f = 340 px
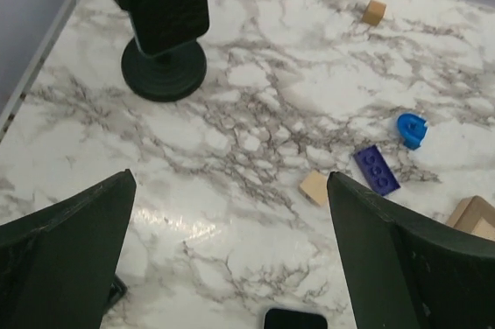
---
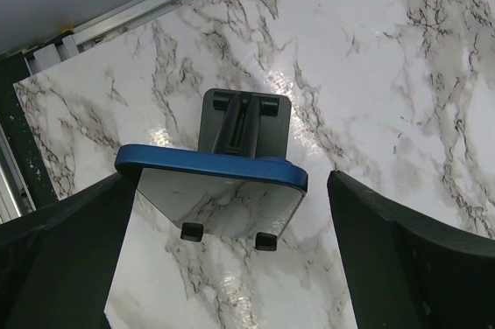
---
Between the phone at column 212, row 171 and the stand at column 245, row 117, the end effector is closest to the phone.
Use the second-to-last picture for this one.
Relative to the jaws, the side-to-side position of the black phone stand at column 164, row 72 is 10 cm to the left.
